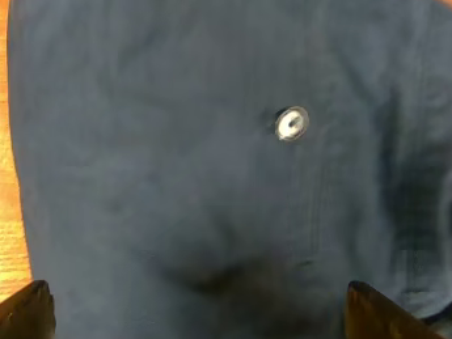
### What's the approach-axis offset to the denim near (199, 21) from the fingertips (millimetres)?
177 mm

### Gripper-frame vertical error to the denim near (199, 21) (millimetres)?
Up 33 mm

